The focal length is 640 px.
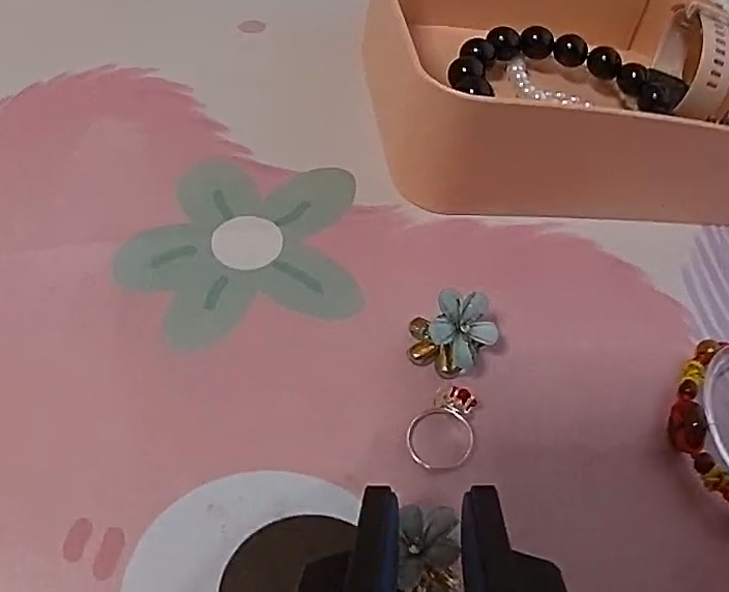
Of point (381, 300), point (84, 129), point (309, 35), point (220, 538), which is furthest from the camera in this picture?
point (309, 35)

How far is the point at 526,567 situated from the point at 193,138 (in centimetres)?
17.9

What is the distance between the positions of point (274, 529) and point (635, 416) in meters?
0.102

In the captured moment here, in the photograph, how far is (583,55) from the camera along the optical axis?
24.9cm

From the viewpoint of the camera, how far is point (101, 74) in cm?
23.3

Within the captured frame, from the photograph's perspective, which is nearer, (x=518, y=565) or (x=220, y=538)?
(x=518, y=565)

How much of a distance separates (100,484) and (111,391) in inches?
0.99

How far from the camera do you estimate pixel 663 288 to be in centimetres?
19.7

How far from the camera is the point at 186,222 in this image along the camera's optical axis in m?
0.189

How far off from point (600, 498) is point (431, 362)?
5.7 centimetres

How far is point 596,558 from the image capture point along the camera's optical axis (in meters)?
0.138

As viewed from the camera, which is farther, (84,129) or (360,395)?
(84,129)

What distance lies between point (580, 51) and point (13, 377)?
0.800ft

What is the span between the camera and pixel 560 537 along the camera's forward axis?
0.141m

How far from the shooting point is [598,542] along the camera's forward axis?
0.141 meters

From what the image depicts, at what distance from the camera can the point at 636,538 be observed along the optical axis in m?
0.142

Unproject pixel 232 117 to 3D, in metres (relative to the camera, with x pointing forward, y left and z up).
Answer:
(0.222, 0.048, 0.065)

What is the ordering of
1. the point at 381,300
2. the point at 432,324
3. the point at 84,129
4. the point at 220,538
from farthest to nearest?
the point at 84,129
the point at 381,300
the point at 432,324
the point at 220,538

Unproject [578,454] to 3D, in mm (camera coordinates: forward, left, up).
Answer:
(156, -55, -41)

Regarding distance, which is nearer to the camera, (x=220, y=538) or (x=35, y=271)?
(x=220, y=538)

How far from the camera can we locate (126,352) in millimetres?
159

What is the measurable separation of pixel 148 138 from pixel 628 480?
0.616ft

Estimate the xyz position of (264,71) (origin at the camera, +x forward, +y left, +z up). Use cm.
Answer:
(24.2, 4.1, 9.0)
